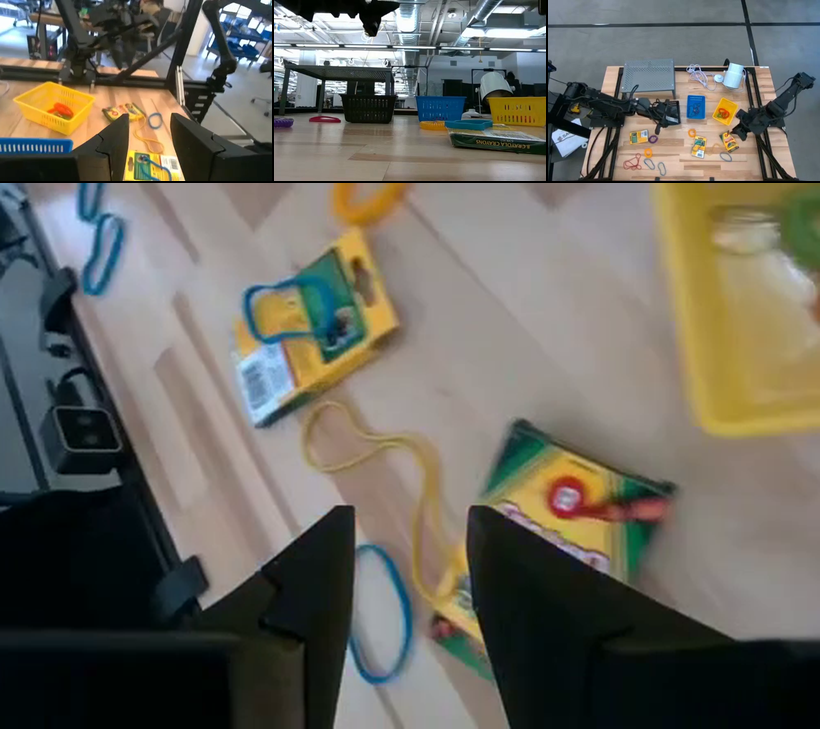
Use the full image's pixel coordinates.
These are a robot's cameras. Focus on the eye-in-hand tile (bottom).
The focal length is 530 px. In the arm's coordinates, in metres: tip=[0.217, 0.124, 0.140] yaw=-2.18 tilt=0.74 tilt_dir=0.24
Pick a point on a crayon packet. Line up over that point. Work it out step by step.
Crayon packet: pixel (525, 493)
Spot straight below the gripper: (572, 507)
Gap right in the picture ≈ -0.020 m
Gap up in the picture ≈ 0.006 m
Picture right, in the arm's axes = (cos(yaw), sin(yaw)) = (cos(-2.18), sin(-2.18)) = (-0.572, -0.820)
Picture up, in the arm's axes = (-sin(yaw), cos(yaw)) = (0.820, -0.572)
Move = gap right × picture right + gap up × picture up = -0.020 × (-0.572, -0.820) + 0.006 × (0.820, -0.572) = (0.016, 0.013) m
Goal = tip + move = (0.217, 0.124) + (0.016, 0.013) = (0.233, 0.137) m
Distance to move = √(0.016² + 0.013²) = 0.021 m
Lined up already (within 0.02 m)? 0.021 ≥ 0.02, so no
